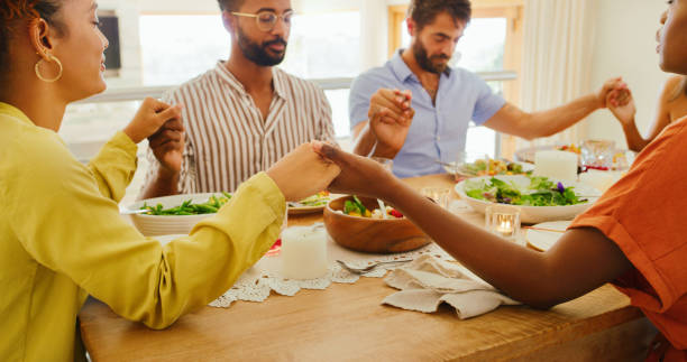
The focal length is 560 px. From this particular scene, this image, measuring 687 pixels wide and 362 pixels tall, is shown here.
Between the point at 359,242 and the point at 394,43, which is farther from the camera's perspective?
the point at 394,43

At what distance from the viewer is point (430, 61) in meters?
2.72

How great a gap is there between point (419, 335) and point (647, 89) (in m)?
4.21

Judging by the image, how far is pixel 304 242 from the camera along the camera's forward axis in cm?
118

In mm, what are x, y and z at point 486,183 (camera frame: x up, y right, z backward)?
(-7, 461, -1799)

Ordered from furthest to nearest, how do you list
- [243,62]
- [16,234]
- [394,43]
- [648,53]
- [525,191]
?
[394,43] > [648,53] > [243,62] > [525,191] > [16,234]

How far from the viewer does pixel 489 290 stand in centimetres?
107

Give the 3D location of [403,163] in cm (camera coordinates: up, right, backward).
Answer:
(9, 30, -276)

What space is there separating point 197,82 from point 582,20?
11.9 feet

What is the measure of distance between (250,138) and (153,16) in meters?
6.93

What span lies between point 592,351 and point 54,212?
1.06 metres

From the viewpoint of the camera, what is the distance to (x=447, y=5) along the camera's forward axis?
103 inches

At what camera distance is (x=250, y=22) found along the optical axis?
7.37ft

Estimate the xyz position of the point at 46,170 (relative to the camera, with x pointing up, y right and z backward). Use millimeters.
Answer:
(15, -446, -839)

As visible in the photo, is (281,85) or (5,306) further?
(281,85)

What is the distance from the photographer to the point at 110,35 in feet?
24.5

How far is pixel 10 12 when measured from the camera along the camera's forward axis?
90 centimetres

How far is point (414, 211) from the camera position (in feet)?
3.67

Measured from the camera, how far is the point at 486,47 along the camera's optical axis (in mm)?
6609

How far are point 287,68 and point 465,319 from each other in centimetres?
856

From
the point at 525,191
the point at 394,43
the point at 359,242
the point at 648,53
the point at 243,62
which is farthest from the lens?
the point at 394,43

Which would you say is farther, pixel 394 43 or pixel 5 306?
pixel 394 43

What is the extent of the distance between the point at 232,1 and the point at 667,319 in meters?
1.91
